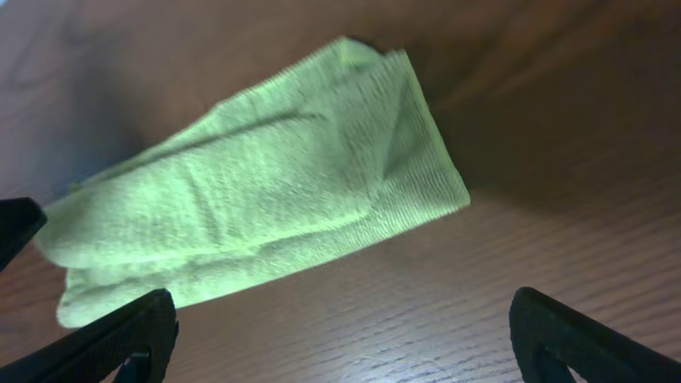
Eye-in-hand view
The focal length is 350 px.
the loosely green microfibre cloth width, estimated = 120 mm
